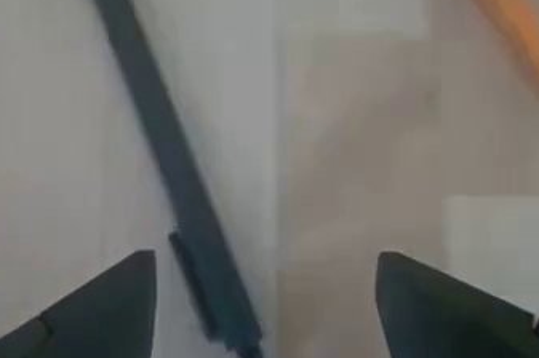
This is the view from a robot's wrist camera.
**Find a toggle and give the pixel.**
The camera can't see the toggle from here.

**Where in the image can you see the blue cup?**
No blue cup in view, so I can't say.

**Say whether the arm needs to shift left or right to align with the pen at <165, 152>.**
left

